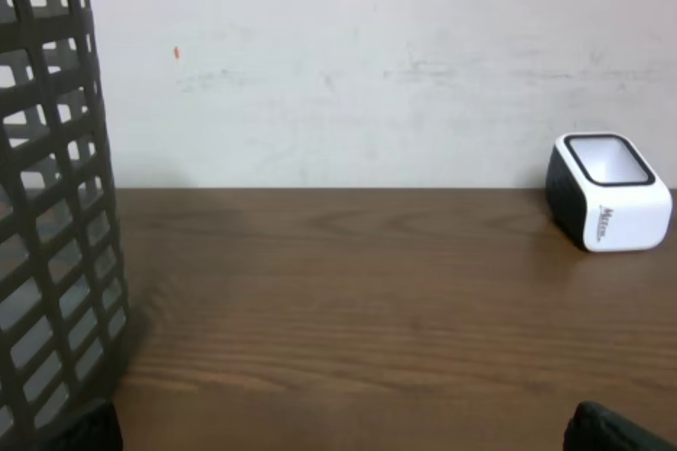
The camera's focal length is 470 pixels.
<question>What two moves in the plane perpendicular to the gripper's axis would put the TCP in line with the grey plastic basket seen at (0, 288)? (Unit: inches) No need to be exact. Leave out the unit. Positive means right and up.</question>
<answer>-6, -1</answer>
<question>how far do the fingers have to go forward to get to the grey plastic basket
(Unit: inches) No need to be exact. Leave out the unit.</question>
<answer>4</answer>
